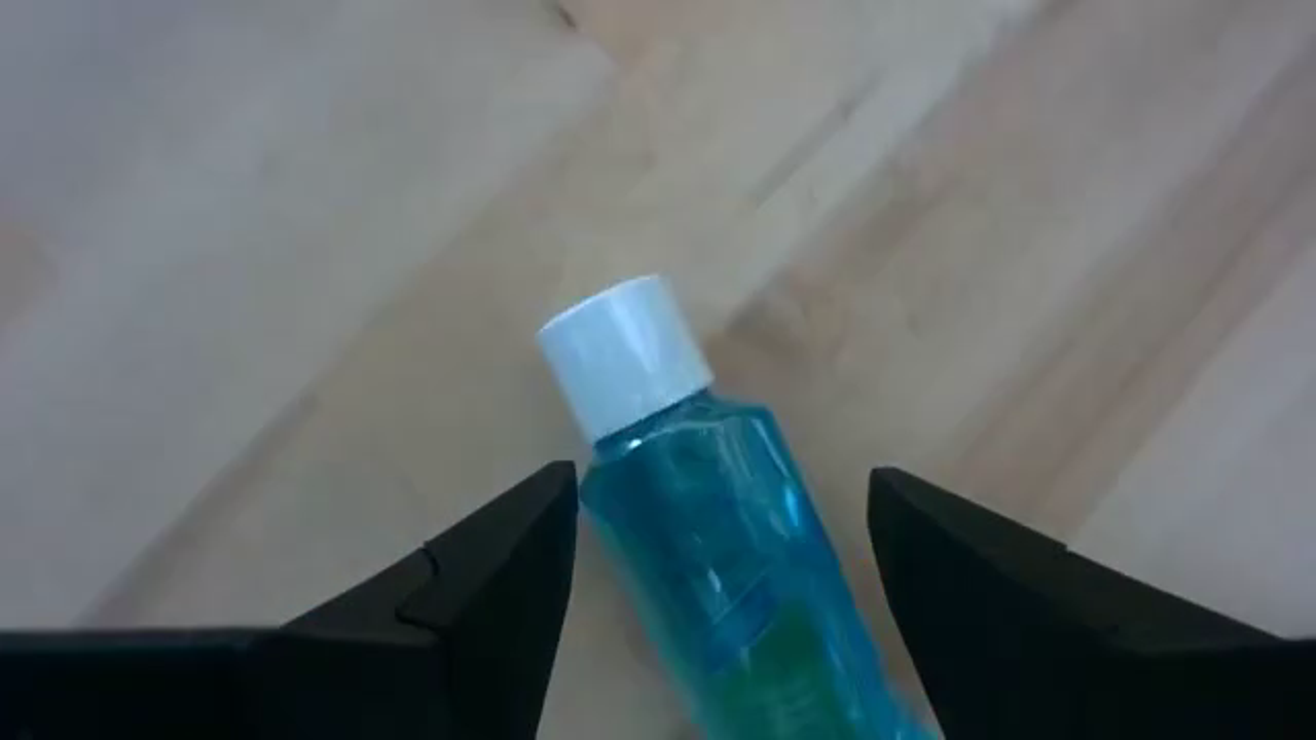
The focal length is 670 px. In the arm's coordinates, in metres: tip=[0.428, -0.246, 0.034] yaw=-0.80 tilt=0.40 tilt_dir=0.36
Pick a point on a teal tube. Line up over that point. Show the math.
Teal tube: at (708, 523)
Spot straight below the gripper: (725, 492)
Gap right in the image ≈ -0.005 m
Gap up in the image ≈ -0.004 m
Image right, in the arm's axes = (cos(yaw), sin(yaw)) = (cos(-0.80), sin(-0.80)) = (0.697, -0.717)
Image up, in the arm's axes = (-sin(yaw), cos(yaw)) = (0.717, 0.697)
Move = gap right × image right + gap up × image up = -0.005 × (0.697, -0.717) + (-0.004) × (0.717, 0.697) = (-0.006, 0.001) m
New position = tip + move = (0.428, -0.246) + (-0.006, 0.001) = (0.422, -0.245) m
Length of the move = √((-0.006)² + 0.001²) = 0.006 m
Lined up to begin with (within 0.02 m)? 0.006 < 0.02, so yes
